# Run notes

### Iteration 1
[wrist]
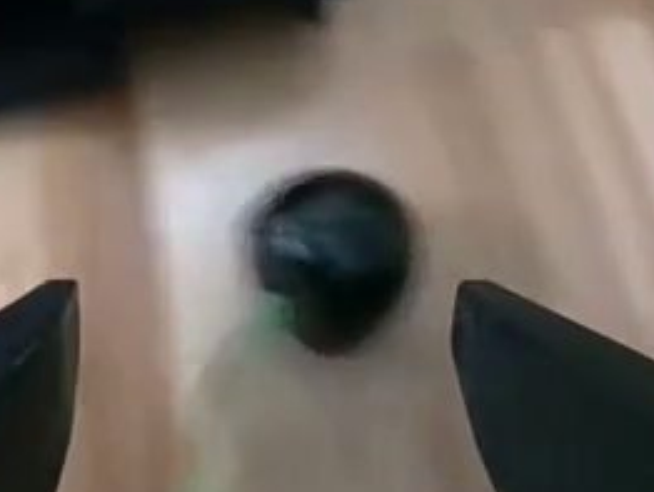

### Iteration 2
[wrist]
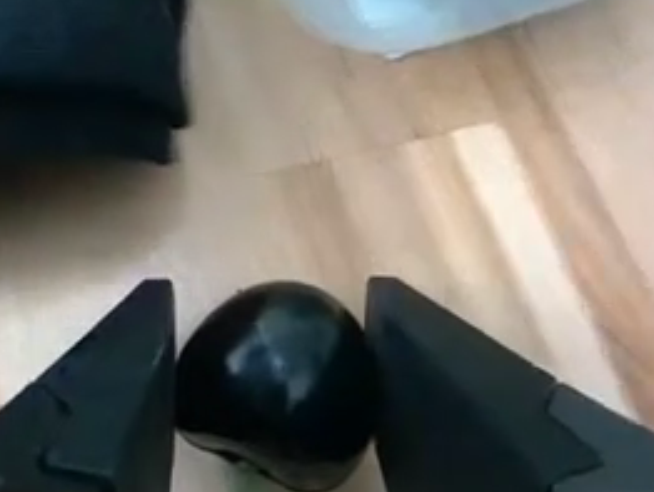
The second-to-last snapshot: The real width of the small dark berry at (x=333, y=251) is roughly 0.9 inches.
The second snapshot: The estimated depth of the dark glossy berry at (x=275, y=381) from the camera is 3.5 inches.
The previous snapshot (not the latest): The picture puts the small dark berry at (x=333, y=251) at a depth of 4.3 inches.
